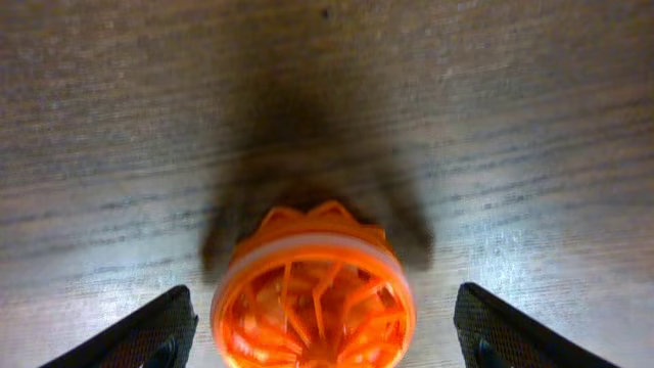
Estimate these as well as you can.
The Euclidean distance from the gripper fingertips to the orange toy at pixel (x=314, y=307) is 0.9 inches.
